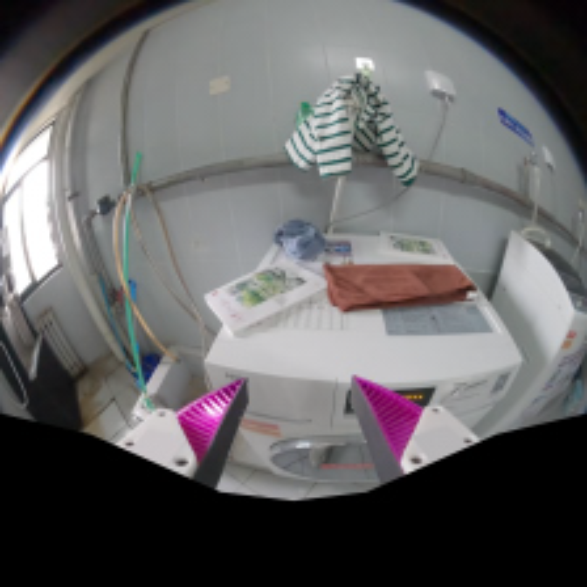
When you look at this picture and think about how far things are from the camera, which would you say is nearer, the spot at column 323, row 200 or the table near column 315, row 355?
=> table near column 315, row 355
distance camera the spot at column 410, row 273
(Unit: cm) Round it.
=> 49
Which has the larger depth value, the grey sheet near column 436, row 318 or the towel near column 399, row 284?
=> towel
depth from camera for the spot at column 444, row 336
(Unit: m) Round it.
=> 0.34
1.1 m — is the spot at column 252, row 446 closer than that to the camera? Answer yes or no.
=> yes
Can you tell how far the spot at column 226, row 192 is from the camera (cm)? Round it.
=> 79
